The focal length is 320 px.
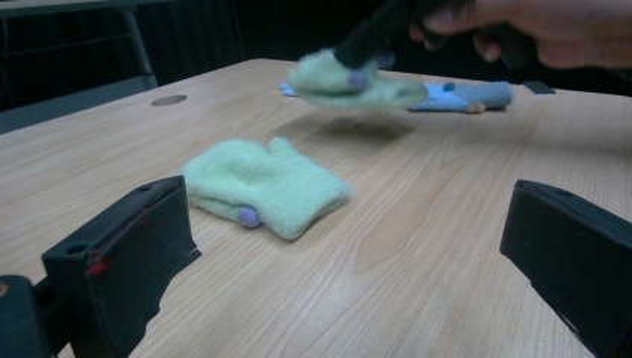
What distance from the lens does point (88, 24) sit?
136.1cm

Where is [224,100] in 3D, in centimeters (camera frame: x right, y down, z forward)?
(-12.5, -10.7, 44.2)

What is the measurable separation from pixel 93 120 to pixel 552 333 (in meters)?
0.500

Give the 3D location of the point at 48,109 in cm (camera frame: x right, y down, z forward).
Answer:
(-113.9, -29.7, 136.6)

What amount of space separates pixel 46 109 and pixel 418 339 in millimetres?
1745

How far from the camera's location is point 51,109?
1.374 metres

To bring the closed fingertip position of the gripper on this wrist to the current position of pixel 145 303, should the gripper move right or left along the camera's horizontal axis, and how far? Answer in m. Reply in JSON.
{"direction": "left", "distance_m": 0.047}

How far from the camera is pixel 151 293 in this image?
0.073m

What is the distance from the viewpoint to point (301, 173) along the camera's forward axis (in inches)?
8.78

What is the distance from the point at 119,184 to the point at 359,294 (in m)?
0.221

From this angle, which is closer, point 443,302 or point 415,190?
point 443,302

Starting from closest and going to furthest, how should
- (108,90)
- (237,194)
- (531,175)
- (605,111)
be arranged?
(237,194) < (531,175) < (605,111) < (108,90)

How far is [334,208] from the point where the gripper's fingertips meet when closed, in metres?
0.103

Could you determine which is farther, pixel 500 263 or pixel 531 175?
pixel 531 175

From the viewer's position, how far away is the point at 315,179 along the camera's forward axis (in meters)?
0.217

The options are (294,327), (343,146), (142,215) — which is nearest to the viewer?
(142,215)

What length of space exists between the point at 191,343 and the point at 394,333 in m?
0.090

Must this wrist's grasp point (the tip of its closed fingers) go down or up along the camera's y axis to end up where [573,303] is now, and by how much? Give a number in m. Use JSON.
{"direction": "down", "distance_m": 0.020}

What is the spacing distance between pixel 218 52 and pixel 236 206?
1678 mm

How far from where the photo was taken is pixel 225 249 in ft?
0.631

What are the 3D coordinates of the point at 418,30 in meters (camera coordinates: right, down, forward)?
(0.080, -0.116, 0.252)

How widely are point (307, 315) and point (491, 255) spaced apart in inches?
4.07

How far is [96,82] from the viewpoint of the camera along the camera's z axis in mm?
1466

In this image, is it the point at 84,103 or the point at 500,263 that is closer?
the point at 500,263

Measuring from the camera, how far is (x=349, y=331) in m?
0.143

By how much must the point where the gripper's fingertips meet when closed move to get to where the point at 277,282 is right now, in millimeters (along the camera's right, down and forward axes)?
(-29, 46, 55)

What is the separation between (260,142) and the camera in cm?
31.7
